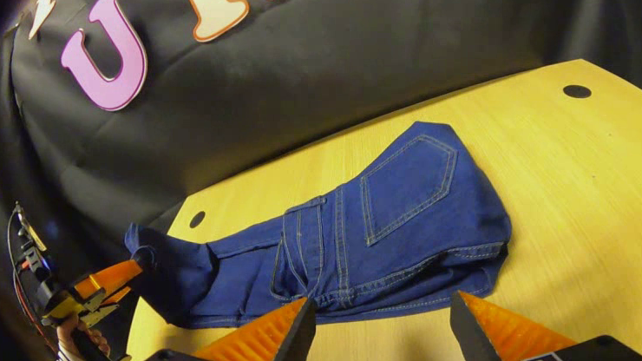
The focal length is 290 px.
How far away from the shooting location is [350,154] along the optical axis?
1.578 feet

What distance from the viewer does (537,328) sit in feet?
0.25

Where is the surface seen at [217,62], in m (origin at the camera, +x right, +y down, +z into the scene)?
(-0.207, -0.246, 0.456)

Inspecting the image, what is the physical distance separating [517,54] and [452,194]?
1.501 feet

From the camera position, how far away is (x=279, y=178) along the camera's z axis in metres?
0.53

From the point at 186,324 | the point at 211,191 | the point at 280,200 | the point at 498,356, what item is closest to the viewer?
the point at 498,356

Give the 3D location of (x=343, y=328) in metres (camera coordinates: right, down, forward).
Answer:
(0.015, 0.166, 0.240)

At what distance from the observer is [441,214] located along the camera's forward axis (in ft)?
0.76

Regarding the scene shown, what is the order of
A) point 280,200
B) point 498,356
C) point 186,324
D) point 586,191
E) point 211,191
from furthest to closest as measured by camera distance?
point 211,191, point 280,200, point 186,324, point 586,191, point 498,356

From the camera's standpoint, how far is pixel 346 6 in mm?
388

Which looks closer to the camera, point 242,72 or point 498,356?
point 498,356

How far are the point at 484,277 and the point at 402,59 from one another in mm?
434

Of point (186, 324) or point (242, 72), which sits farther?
point (242, 72)

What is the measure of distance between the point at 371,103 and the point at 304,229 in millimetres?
311

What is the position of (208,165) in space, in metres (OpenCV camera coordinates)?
(-0.264, -0.040, 0.609)

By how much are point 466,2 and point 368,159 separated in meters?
0.39

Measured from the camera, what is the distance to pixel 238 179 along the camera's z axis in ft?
2.06

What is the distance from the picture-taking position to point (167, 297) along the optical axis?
339 millimetres

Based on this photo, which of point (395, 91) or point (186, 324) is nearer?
point (186, 324)

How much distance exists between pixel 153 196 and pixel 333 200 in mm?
561

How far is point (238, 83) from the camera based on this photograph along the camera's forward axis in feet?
1.59

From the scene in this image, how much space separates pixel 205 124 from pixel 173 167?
0.536 feet

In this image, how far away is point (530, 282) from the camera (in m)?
0.18
